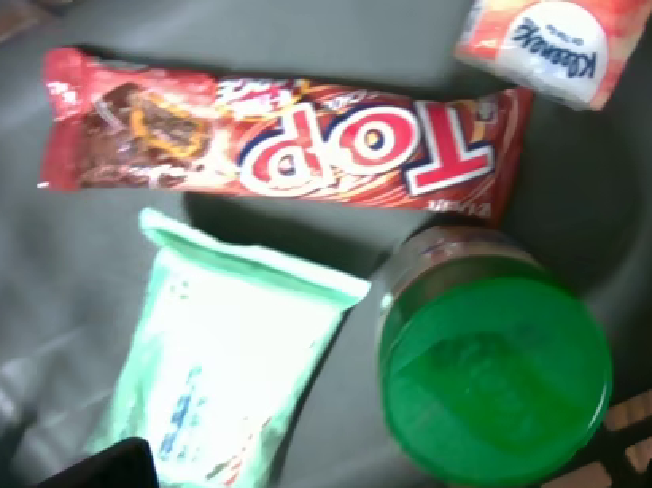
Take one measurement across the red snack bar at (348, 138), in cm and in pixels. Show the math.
Actual size ≈ 17.3 cm
Endpoints: (54, 118), (519, 150)
Size in the image = sqrt((519 - 54)^2 + (150 - 118)^2) = 466 px
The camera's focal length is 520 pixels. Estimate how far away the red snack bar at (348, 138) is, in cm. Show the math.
Depth = focal length * actual size / size in the image = 520 * 17.3 / 466 = 19.3 cm
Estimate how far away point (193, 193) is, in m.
0.208
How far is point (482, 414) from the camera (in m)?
0.146
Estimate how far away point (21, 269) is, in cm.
21.6
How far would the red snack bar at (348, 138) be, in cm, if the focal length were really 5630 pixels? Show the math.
Depth = focal length * actual size / size in the image = 5630 * 17.3 / 466 = 209.0 cm
